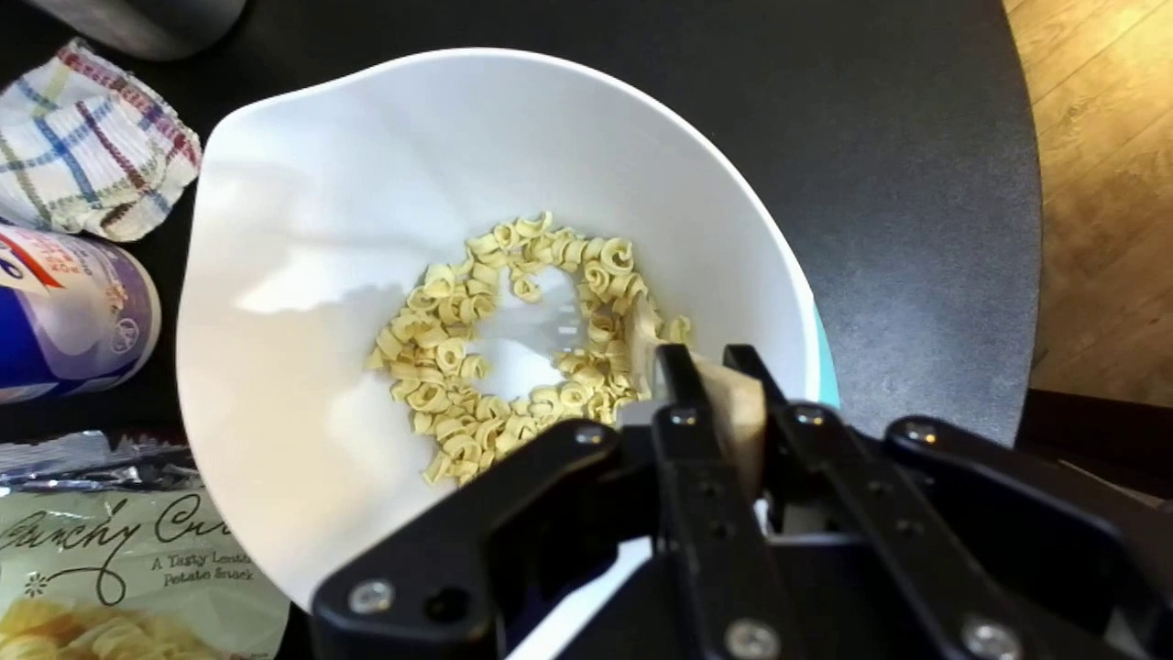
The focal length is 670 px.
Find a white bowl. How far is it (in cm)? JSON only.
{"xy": [372, 166], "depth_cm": 34.8}
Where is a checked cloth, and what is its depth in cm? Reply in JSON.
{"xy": [99, 148], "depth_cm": 48.0}
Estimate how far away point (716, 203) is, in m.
0.314
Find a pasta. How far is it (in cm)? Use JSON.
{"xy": [478, 424], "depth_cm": 42.3}
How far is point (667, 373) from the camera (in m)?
0.151
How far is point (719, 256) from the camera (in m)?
0.332
